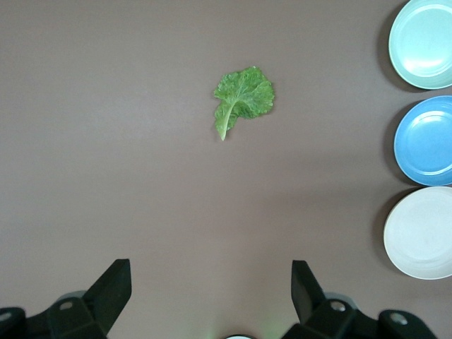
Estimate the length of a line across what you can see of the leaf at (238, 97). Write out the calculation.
Actual size ≈ 13.7 cm
Endpoints: (215, 113), (267, 79)
Size in pixels = √((267 − 215)² + (113 − 79)²) = 62 px
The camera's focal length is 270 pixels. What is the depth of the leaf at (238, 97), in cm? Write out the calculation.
Distance from the camera = focal length × actual size ÷ size in pixels = 270 × 13.7 ÷ 62 = 59.7 cm
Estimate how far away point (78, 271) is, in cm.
69.5
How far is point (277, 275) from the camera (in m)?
0.677
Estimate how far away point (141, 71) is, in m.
0.616
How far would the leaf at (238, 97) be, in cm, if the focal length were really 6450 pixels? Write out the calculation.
Distance from the camera = focal length × actual size ÷ size in pixels = 6450 × 13.7 ÷ 62 = 1425.2 cm
